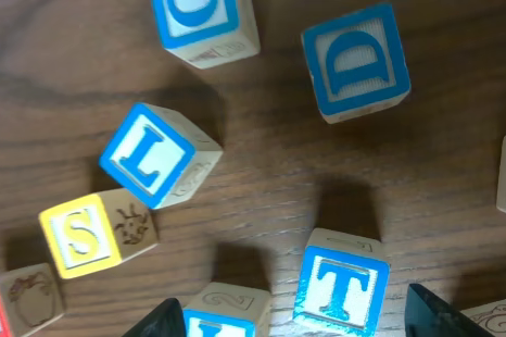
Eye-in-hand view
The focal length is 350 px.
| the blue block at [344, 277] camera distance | 12.4 centimetres |
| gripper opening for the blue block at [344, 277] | 3.0 centimetres |
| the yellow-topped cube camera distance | 13.9 centimetres |
